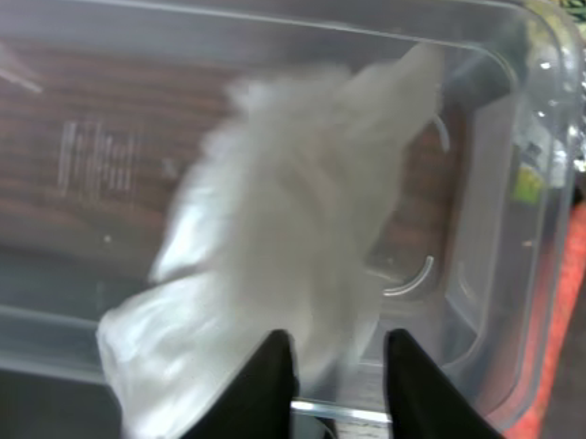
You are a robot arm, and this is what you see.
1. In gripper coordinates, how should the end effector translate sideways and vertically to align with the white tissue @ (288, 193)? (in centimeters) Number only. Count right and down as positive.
(-2, 2)
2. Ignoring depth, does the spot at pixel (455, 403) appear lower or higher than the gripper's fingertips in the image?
lower
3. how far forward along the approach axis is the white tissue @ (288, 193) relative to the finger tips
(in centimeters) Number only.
12
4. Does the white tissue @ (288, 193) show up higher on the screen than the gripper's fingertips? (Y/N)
Y
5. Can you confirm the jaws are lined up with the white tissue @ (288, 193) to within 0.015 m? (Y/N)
N
